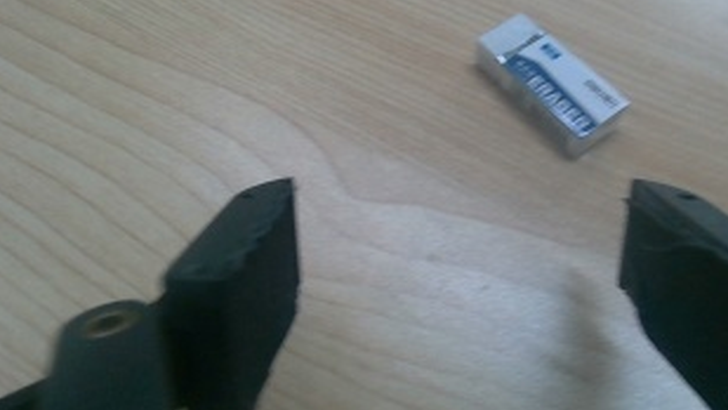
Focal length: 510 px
Test: the eraser at (x=552, y=83) width greater than 1.3 inches? True or false? false
What's the depth to the eraser at (x=552, y=83) in inches? Roughly is fine. Tell me briefly. Maybe 5 inches.
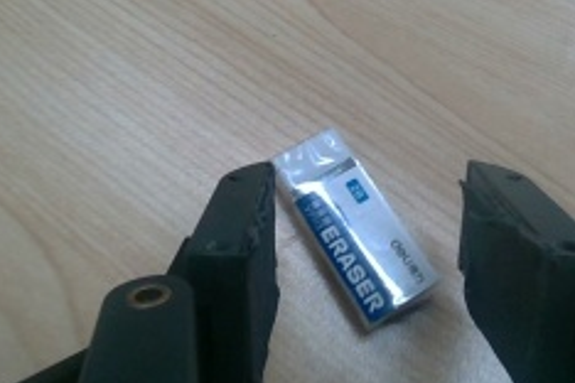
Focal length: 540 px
What's the depth to the eraser at (x=359, y=241) in inches? Roughly is fine. Tell me briefly. Maybe 4 inches.
